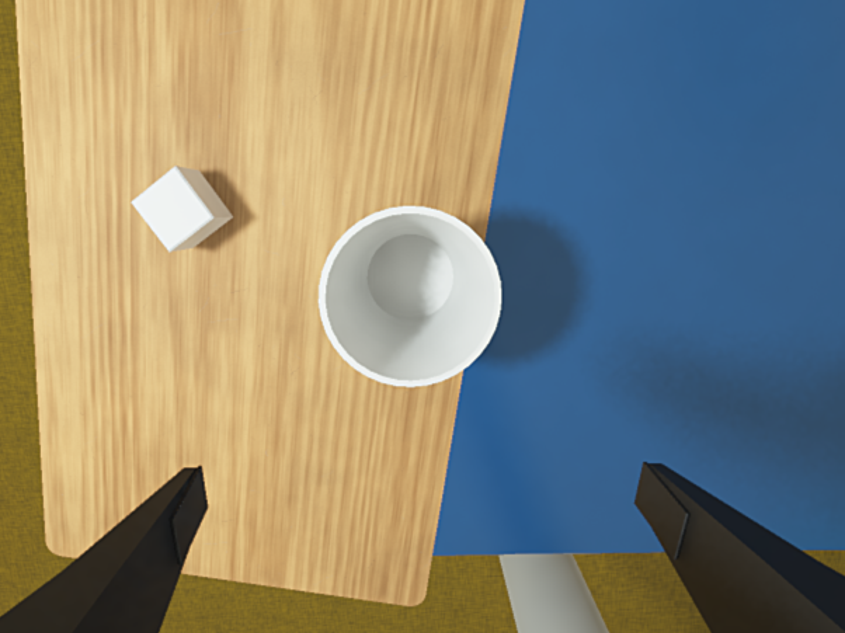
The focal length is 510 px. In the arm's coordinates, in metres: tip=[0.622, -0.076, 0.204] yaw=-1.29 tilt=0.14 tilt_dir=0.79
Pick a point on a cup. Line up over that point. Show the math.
Cup: pixel (410, 296)
Going straight down, the gripper lands at: (416, 305)
Error right in the picture: about -0.003 m
Error up in the picture: about 0.006 m
Picture right, in the arm's axes = (cos(yaw), sin(yaw)) = (cos(-1.29), sin(-1.29)) = (0.277, -0.961)
Picture up, in the arm's axes = (-sin(yaw), cos(yaw)) = (0.961, 0.277)
Move = error right * picture right + error up * picture up = -0.003 * (0.277, -0.961) + 0.006 * (0.961, 0.277) = (0.005, 0.005) m
Target = tip + move = (0.622, -0.076) + (0.005, 0.005) = (0.627, -0.071) m
Distance to move = sqrt(0.005^2 + 0.005^2) = 0.007 m
Lined up to begin with (within 0.02 m)? 0.007 < 0.02, so yes
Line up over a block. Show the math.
Block: pixel (181, 208)
Going straight down, the gripper lands at: (416, 305)
Error right in the picture: about -0.134 m
Error up in the picture: about 0.062 m
Picture right, in the arm's axes = (cos(yaw), sin(yaw)) = (cos(-1.29), sin(-1.29)) = (0.277, -0.961)
Picture up, in the arm's axes = (-sin(yaw), cos(yaw)) = (0.961, 0.277)
Move = error right * picture right + error up * picture up = -0.134 * (0.277, -0.961) + 0.062 * (0.961, 0.277) = (0.022, 0.146) m
Target = tip + move = (0.622, -0.076) + (0.022, 0.146) = (0.644, 0.070) m
Distance to move = sqrt(0.022^2 + 0.146^2) = 0.148 m
Lined up to begin with (within 0.02 m)? 0.148 >= 0.02, so no
